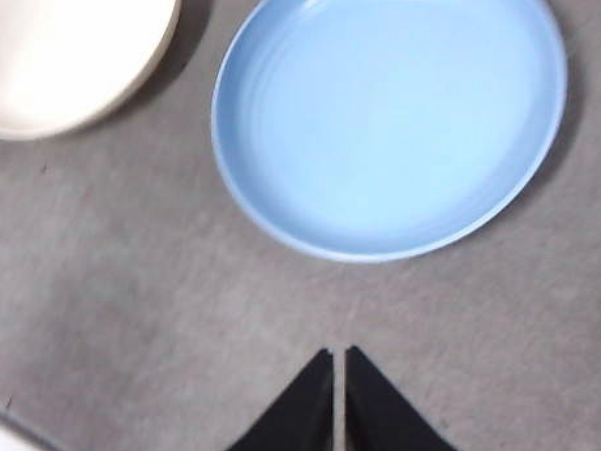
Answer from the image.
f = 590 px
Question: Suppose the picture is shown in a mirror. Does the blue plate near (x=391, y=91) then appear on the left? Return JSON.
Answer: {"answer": "yes"}

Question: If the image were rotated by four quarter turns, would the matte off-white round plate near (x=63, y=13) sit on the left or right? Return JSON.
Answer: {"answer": "left"}

